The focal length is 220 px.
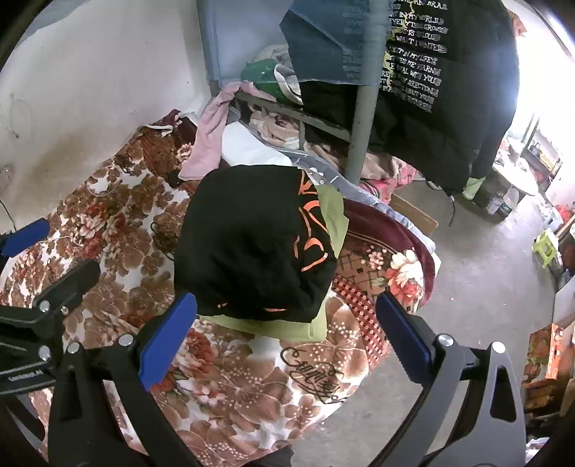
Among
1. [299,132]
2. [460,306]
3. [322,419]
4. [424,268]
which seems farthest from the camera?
[460,306]

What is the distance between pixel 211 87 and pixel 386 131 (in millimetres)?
888

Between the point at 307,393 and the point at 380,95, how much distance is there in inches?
27.30

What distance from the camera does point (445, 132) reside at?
33.8 centimetres

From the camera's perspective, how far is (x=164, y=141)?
0.82 metres

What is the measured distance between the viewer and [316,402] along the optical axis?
332 mm

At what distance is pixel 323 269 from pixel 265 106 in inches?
24.62

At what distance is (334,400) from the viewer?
0.34 metres

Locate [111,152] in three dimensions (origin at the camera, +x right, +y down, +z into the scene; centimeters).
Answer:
(-83.3, -38.2, 75.6)

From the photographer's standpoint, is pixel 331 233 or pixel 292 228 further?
pixel 331 233

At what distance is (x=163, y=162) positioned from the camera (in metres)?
0.79

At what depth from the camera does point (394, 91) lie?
0.41 meters

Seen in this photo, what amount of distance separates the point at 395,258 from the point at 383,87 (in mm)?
418

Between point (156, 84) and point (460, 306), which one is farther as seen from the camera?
point (460, 306)

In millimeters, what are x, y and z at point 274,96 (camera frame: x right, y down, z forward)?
(-50, -524, 735)

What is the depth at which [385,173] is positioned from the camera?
64.9cm

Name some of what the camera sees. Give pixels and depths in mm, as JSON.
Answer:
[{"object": "folded green garment", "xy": [288, 329], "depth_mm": 358}]

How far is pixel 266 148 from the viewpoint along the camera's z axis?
706 mm
